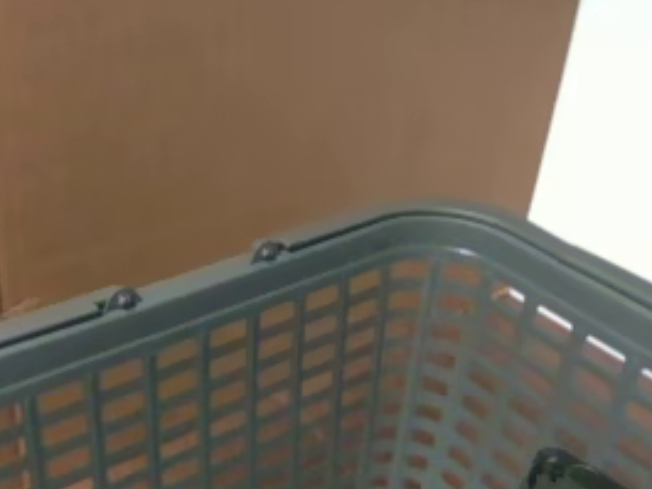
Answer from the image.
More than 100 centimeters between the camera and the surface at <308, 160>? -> no
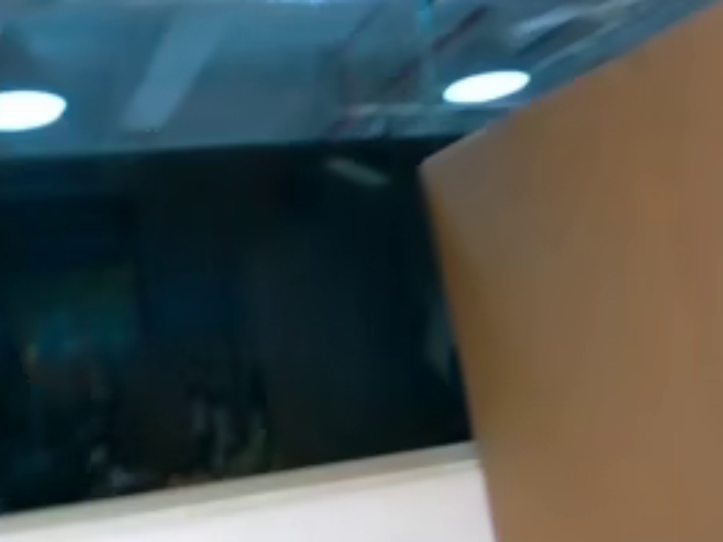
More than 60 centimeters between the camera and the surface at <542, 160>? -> yes
